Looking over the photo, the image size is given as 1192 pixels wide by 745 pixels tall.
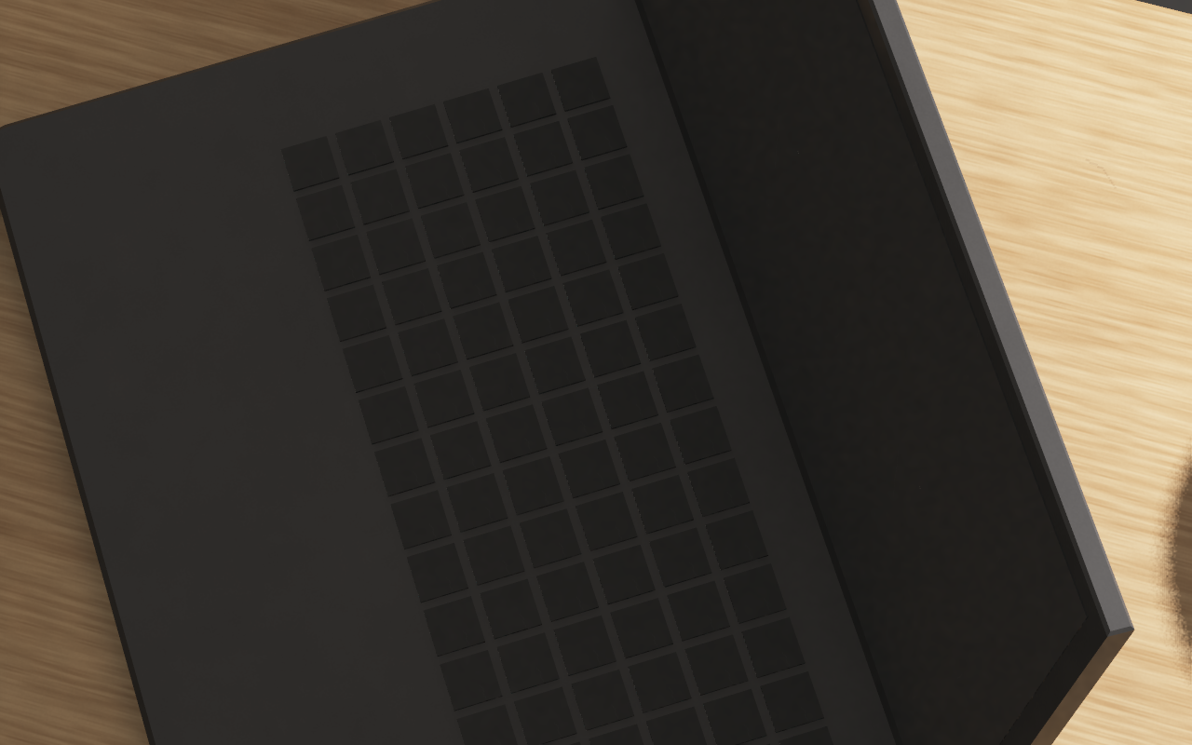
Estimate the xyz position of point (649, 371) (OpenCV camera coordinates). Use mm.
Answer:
(18, 0, 1319)

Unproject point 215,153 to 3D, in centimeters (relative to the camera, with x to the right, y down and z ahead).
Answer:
(-12.8, -7.4, 135.3)

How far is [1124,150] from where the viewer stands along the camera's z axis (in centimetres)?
135.5

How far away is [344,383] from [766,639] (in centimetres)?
16.4

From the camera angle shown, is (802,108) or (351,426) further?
(351,426)

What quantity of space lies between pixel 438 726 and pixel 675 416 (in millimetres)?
129

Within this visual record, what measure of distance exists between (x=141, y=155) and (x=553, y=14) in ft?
0.484

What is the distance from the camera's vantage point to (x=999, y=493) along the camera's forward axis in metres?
1.122

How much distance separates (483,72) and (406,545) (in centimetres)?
17.1

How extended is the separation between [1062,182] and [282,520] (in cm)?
28.5

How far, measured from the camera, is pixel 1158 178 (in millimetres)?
1351

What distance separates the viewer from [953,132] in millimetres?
1360

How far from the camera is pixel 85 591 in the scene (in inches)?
51.58

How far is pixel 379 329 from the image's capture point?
4.352 feet

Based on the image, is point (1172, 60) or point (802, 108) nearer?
point (802, 108)

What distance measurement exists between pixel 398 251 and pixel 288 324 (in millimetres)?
44

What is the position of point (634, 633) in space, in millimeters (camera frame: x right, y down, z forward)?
(12, 83, 1285)

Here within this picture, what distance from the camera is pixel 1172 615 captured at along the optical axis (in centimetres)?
129.5

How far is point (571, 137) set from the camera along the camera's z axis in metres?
1.351

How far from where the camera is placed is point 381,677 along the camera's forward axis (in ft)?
4.211
